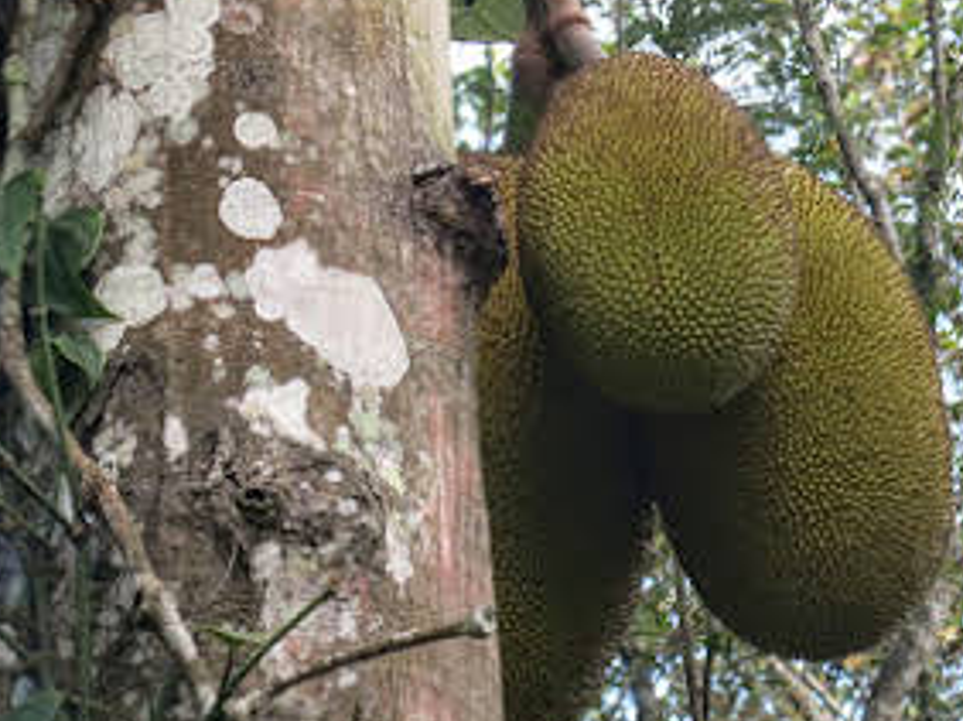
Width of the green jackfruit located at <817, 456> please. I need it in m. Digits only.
0.22

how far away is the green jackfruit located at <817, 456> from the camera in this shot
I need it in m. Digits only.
2.21

